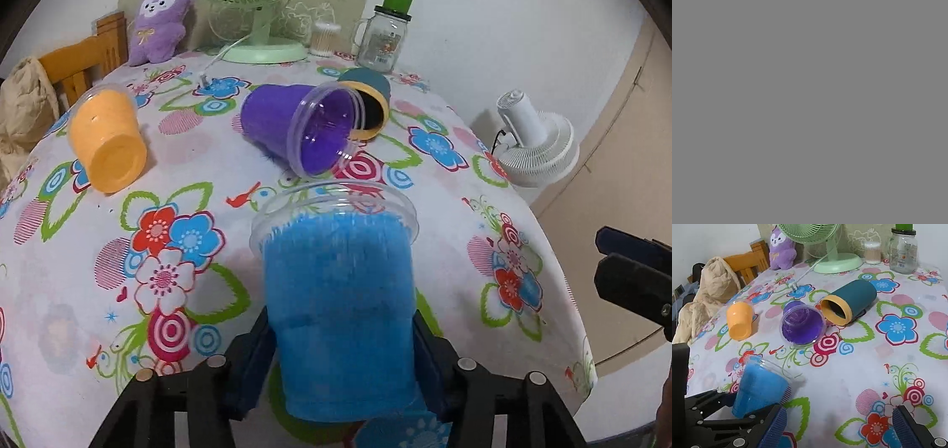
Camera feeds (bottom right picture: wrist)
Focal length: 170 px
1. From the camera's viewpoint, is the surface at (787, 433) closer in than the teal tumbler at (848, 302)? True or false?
true
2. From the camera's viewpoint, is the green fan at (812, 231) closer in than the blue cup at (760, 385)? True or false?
false
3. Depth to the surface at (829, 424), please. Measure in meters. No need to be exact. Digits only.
0.19
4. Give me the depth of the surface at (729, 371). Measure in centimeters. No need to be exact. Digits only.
32
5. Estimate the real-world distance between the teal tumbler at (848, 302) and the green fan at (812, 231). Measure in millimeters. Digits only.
281
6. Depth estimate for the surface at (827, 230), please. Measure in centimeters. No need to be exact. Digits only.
41
